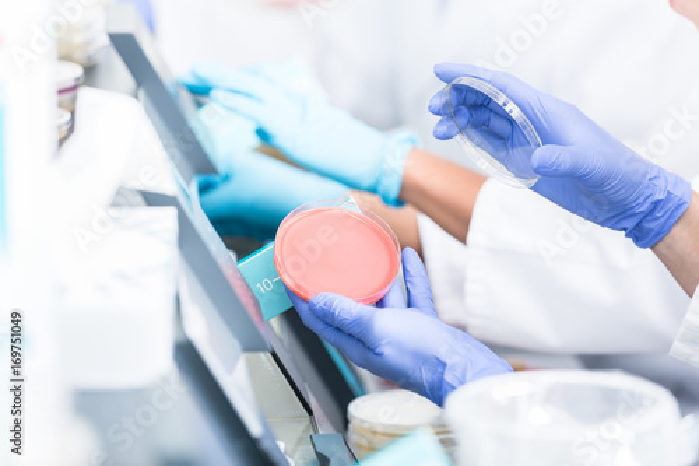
Prompt: Could you estimate how far the blue nitrile glove at (578,158) is from the camera? (in cm) A rough figure will do.
Response: 81 cm.

Prompt: Quick one: depth of the stack of petri dishes at (393,420)? (in cm) A rough figure will do.
Response: 82 cm.

Prompt: Say which is more distant from the camera: the surface at (696,200) or the surface at (210,321).
Response: The surface at (696,200).

Prompt: Depth to the surface at (179,259), please. (in cm) A rough figure will do.
Response: 73 cm.

Prompt: the depth at the surface at (463,116)? (in cm) A rough figure will do.
Response: 85 cm.

